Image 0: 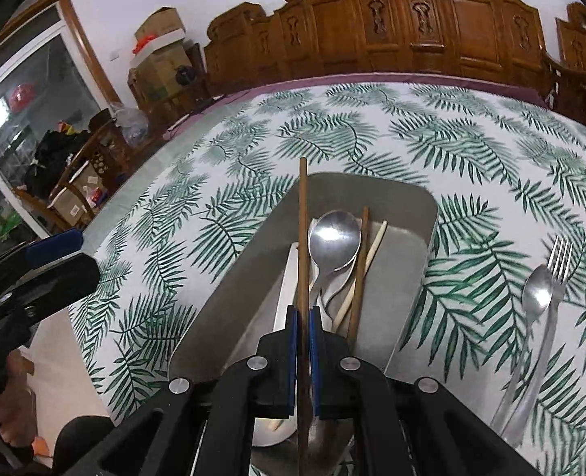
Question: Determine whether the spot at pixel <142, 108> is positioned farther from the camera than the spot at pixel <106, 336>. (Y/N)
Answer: Y

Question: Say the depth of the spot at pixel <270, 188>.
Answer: That's 32.2 cm.

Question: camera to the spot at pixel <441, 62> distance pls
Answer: It's about 76.3 cm away.

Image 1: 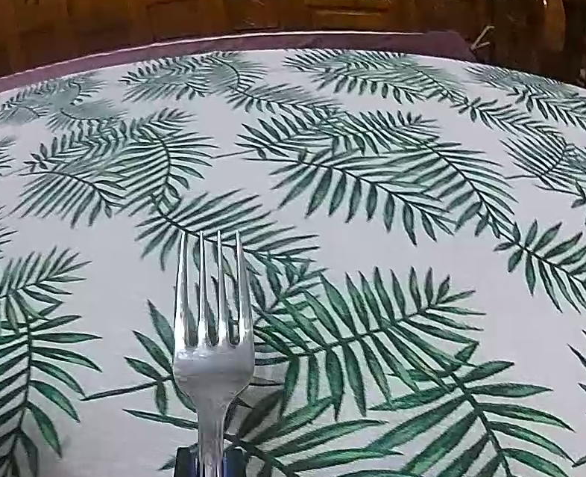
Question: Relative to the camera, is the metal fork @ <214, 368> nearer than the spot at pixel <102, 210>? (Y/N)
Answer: Y

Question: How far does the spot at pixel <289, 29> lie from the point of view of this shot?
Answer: About 111.5 cm.

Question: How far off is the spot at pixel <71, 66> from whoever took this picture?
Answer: The camera is 112.6 cm from the spot at pixel <71, 66>.

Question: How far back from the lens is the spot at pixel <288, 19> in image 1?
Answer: I'd estimate 110.5 cm.

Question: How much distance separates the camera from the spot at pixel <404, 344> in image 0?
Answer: Depth: 14.9 cm.

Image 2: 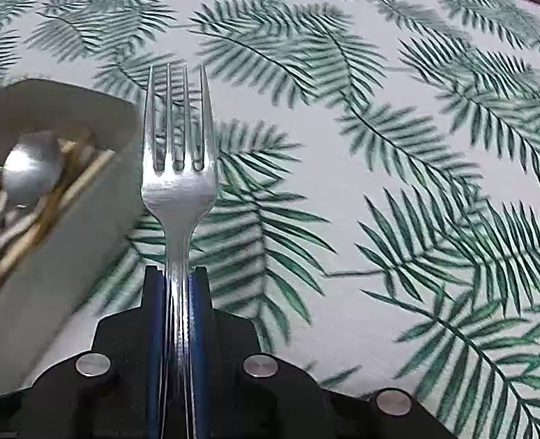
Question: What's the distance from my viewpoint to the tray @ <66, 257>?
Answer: It's about 18.2 cm away.

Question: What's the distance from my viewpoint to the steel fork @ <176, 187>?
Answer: 14.3 cm from the camera.

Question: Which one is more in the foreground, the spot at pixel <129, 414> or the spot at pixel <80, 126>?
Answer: The spot at pixel <129, 414>, it seems.

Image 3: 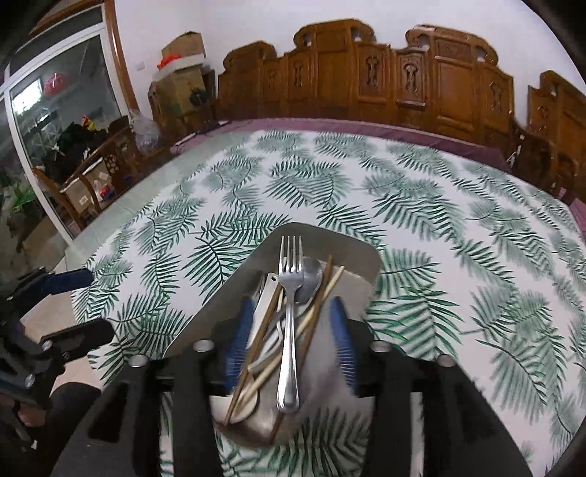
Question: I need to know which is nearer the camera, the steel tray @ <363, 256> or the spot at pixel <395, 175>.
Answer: The steel tray @ <363, 256>.

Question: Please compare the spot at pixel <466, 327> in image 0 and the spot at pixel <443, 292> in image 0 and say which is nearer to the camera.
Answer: I'd say the spot at pixel <466, 327> in image 0.

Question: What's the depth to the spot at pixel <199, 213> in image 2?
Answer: It's about 14.1 cm away.

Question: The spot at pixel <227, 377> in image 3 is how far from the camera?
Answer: Maybe 6.1 cm.

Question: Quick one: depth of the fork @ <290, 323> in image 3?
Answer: Approximately 20.6 cm.

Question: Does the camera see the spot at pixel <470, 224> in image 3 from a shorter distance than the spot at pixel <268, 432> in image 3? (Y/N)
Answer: N

